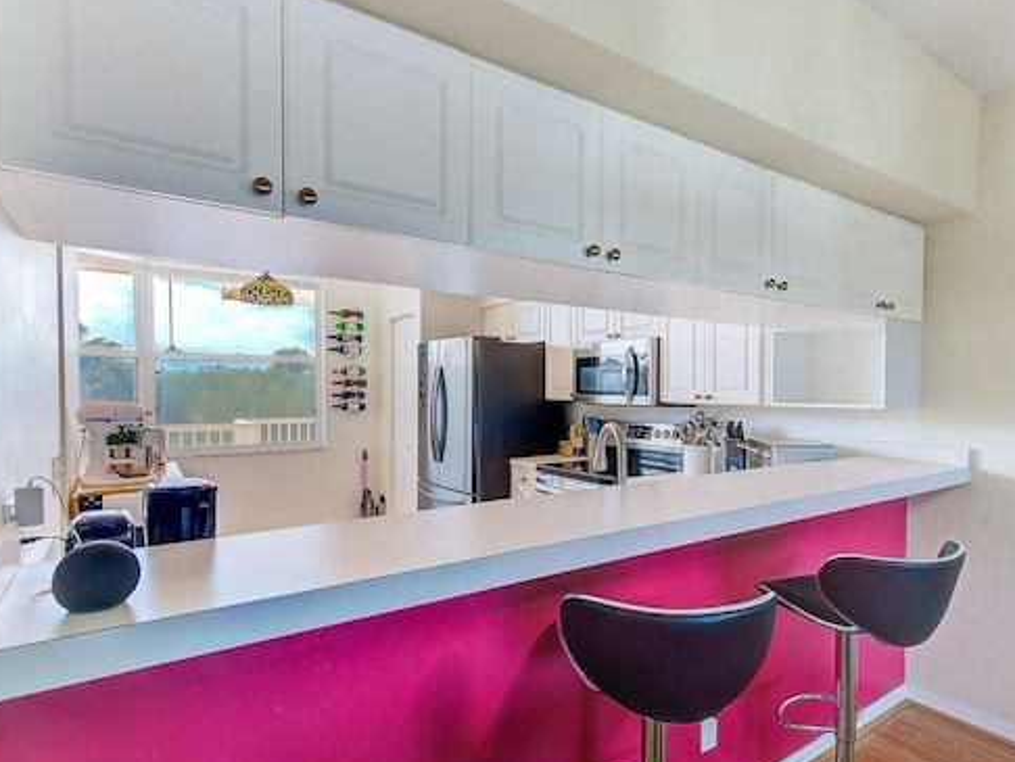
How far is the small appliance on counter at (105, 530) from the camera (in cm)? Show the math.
Endpoints: (68, 531), (143, 528)
Physical span ~ 14.3 cm
Apparent span = sqrt((143 - 68)**2 + (531 - 528)**2) = 75 px
Focal length ~ 590 px
Distance = focal length * physical span / apparent span = 590 * 14.3 / 75 = 112.5 cm
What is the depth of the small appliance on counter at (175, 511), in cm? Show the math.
Endpoints: (143, 511), (217, 511)
Physical span ~ 16.2 cm
Apparent span = 217 - 143 = 74 px
Distance = focal length * physical span / apparent span = 590 * 16.2 / 74 = 129.2 cm
